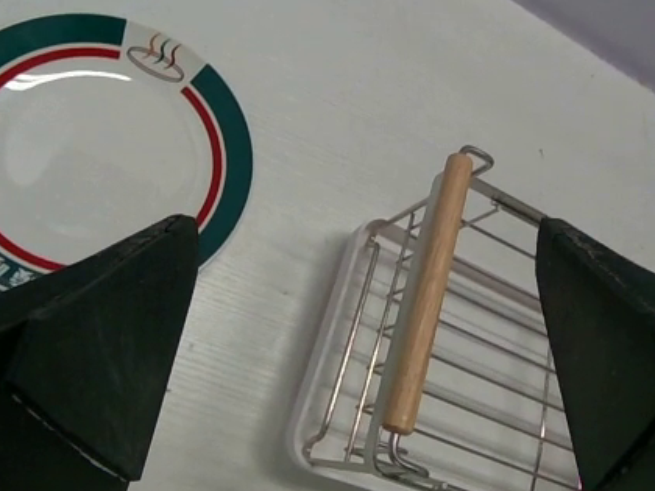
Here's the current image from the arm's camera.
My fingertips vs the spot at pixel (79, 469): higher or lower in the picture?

higher

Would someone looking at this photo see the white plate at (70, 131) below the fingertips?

no

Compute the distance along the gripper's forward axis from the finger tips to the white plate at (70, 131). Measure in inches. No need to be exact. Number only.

7

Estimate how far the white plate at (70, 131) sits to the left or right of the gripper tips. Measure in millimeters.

203 left

